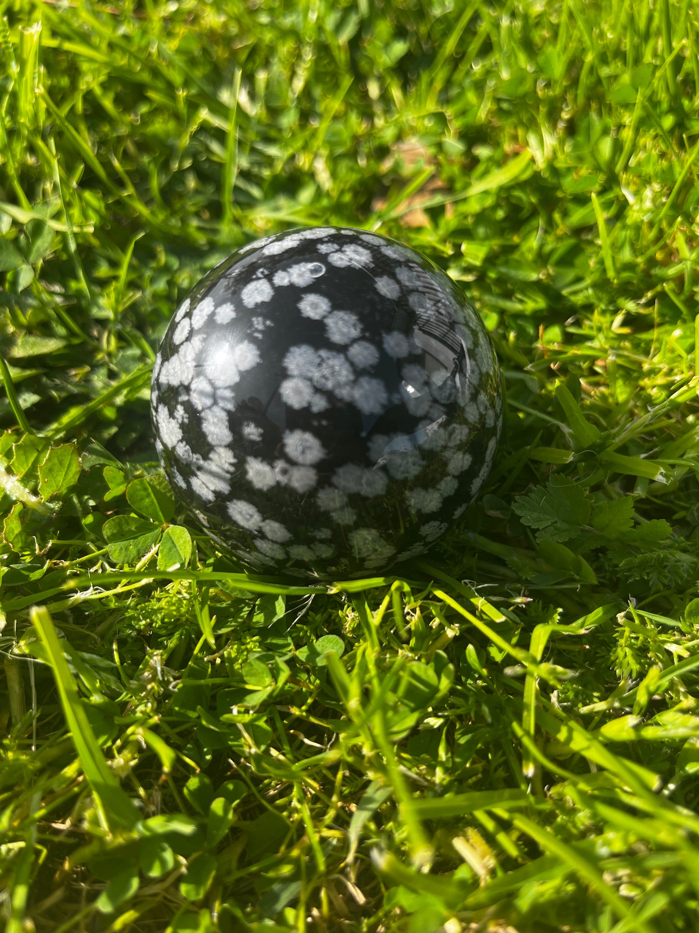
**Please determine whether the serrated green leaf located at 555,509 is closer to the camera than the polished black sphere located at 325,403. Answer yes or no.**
no

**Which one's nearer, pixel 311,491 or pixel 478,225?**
pixel 311,491

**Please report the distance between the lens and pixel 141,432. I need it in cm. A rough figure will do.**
21 centimeters

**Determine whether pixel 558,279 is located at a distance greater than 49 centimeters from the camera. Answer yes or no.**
no

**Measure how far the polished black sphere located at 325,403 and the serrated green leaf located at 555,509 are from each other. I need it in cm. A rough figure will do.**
6 centimeters

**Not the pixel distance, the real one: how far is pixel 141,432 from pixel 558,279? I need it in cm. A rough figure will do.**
11 centimeters

